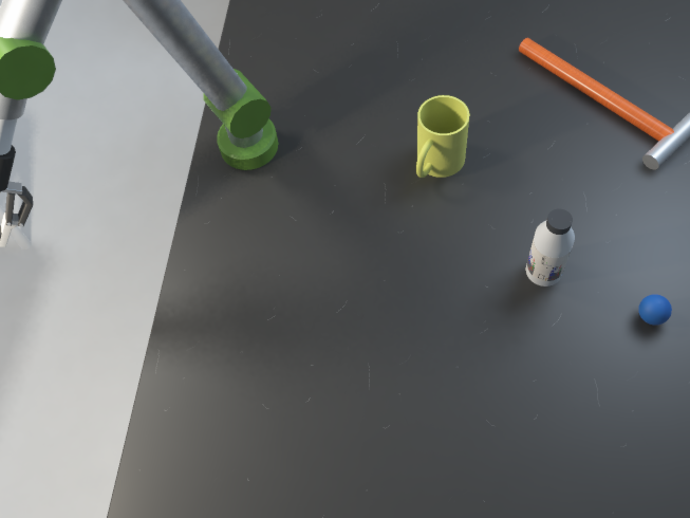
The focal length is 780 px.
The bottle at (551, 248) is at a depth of 99 cm.
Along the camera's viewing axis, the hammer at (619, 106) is 119 cm out.
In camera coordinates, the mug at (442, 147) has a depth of 111 cm.
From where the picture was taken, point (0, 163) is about 92 cm away.
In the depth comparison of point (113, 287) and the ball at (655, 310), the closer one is the ball at (655, 310).
